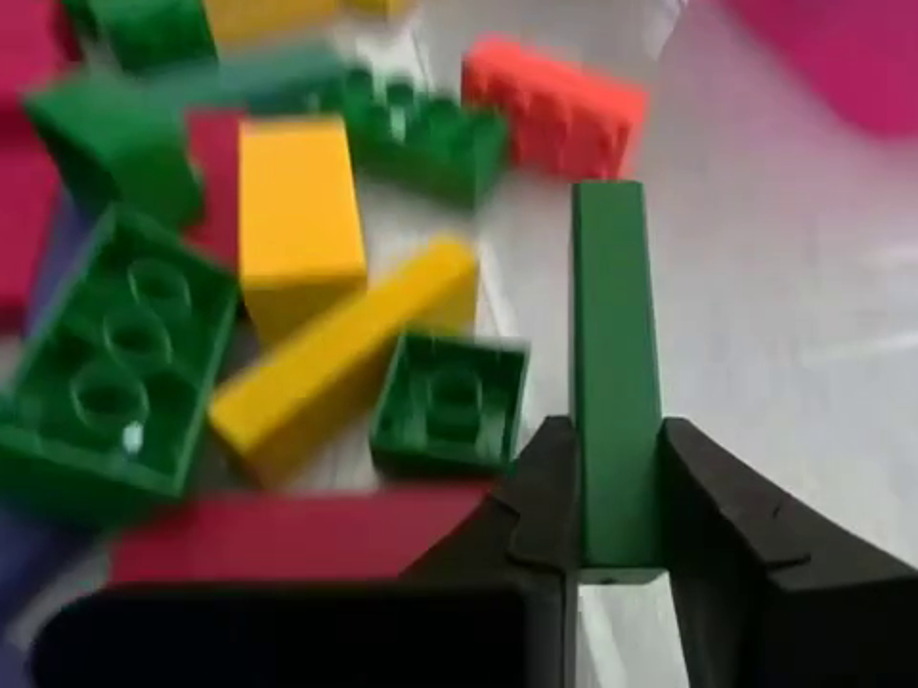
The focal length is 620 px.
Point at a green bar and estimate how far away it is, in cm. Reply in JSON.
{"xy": [616, 394], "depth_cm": 10.3}
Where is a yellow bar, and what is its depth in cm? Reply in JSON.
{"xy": [285, 404], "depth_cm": 13.5}
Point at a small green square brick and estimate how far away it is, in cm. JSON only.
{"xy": [446, 419], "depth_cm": 14.2}
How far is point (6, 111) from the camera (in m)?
0.173
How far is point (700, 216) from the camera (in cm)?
23.2
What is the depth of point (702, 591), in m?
0.077
